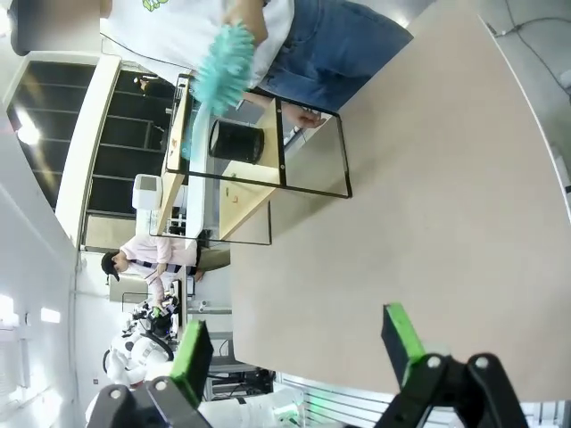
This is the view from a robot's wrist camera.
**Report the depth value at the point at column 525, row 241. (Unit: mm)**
325

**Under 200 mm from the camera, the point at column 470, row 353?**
No

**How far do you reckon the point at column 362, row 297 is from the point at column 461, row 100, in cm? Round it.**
44

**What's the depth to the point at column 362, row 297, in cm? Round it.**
68

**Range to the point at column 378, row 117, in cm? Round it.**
68

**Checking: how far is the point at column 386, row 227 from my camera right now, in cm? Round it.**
62

